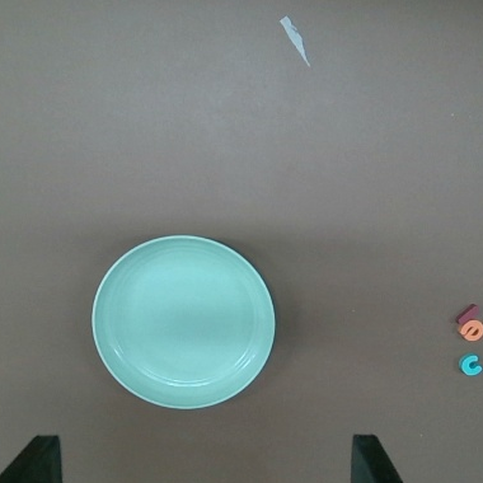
The camera depth at the green plate is 0.551m.
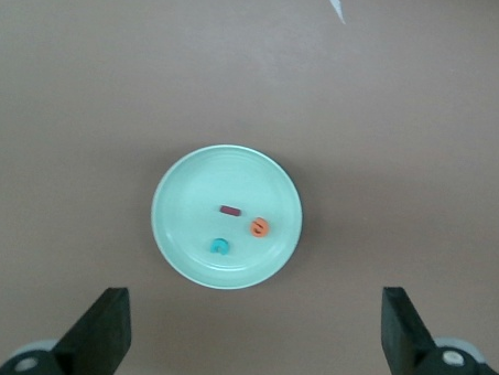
The camera depth at the green plate is 0.580m.
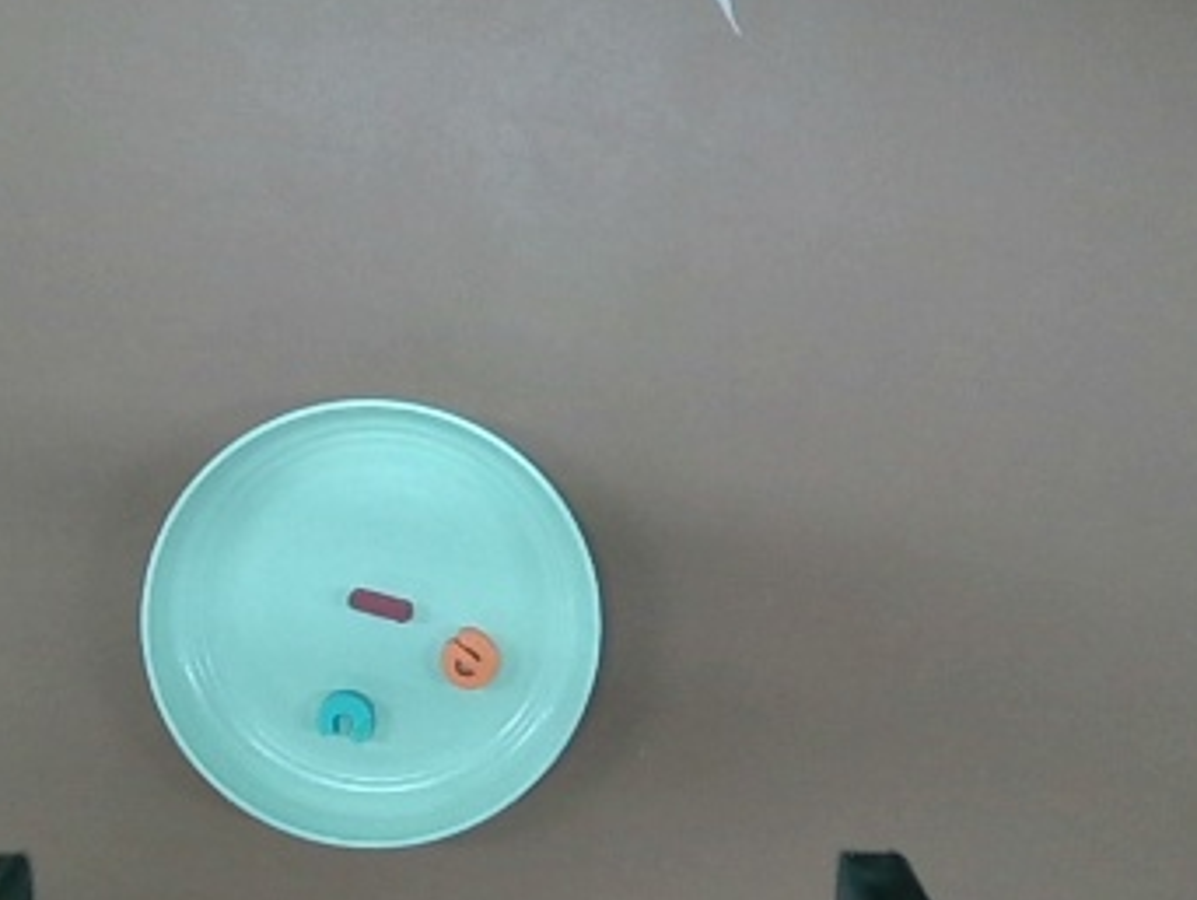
The camera depth at the green plate is 0.599m.
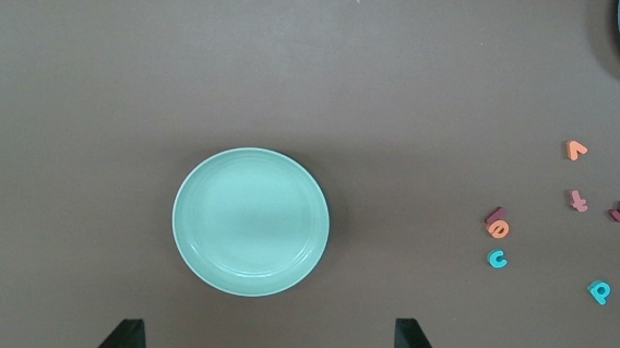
The camera depth at the green plate is 0.548m.
